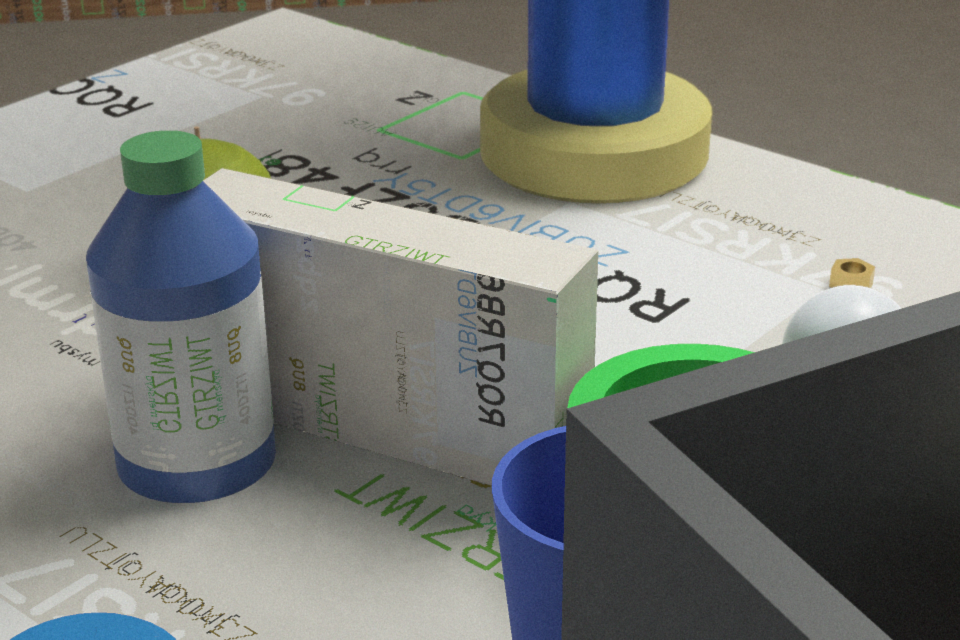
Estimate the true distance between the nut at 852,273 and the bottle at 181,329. 34 cm
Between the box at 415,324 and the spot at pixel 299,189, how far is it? 9 cm
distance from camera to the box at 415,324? 63 cm
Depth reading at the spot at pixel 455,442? 65 cm
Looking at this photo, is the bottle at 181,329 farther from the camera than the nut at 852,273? no
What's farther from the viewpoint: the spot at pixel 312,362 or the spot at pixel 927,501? the spot at pixel 312,362
